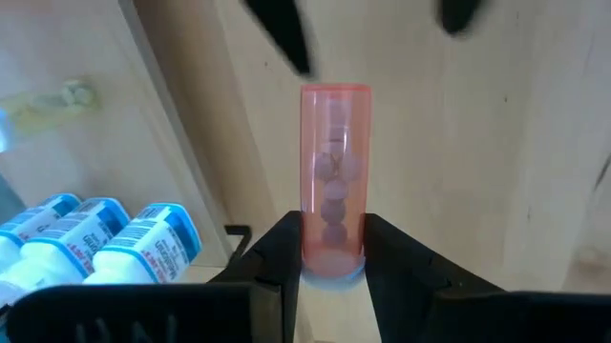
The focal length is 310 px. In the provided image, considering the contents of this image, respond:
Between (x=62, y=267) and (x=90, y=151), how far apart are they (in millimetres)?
86

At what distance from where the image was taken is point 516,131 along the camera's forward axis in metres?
0.200

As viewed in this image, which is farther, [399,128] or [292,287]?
[399,128]

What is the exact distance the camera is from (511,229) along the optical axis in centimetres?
23.5

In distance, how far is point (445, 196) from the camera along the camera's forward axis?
23.5 centimetres

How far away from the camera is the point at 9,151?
0.847 feet

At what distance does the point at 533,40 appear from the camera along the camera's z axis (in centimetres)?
17.4

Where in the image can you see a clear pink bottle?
(333, 163)

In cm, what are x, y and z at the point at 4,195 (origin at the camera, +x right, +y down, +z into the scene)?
(-28.3, 2.1, 28.5)

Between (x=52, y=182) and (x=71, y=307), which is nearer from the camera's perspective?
(x=71, y=307)

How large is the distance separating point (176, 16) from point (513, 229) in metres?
0.295

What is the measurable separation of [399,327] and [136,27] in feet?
0.692

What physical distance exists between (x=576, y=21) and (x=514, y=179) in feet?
0.328

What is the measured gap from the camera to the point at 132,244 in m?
0.199

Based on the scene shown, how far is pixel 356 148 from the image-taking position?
9.8 centimetres

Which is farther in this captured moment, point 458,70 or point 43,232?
point 43,232

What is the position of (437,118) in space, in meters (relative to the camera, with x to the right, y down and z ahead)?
(0.088, -0.037, 0.208)

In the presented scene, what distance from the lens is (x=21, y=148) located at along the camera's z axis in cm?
25.2
